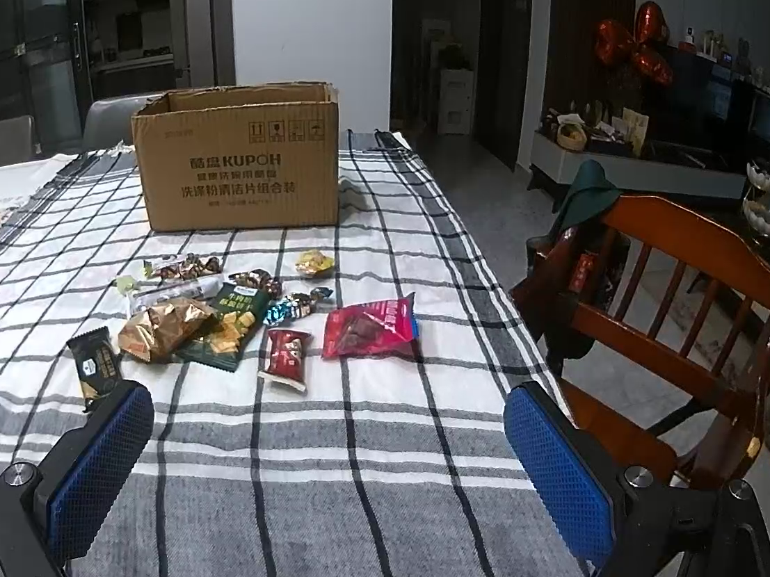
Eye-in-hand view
Of the small dark red packet seen at (286, 359) or the wooden chair seen at (694, 239), which one would someone be wrong to call the one on the right in this photo? -> the small dark red packet
If a cursor that belongs on the wooden chair seen at (694, 239) sat on the green packet seen at (229, 331) instead, which way would it be off, right or left? -> left
Would a small pan to the right move the green packet seen at (229, 331) closer to the edge of the picture? -> yes
If the box drawn around the black bar seen at (97, 366) is expanded until it covers the small dark red packet seen at (286, 359) too, which vertical edge of the box stays where it was, the left or right one? -> left
If the two vertical halves of the frame changed places, would the black bar seen at (97, 366) be found to the left of the centre line? -> no
If objects were handed over in order from the top of the image to the bottom, which of the wooden chair seen at (694, 239) or the black bar seen at (97, 366) would be handed over first? -> the wooden chair
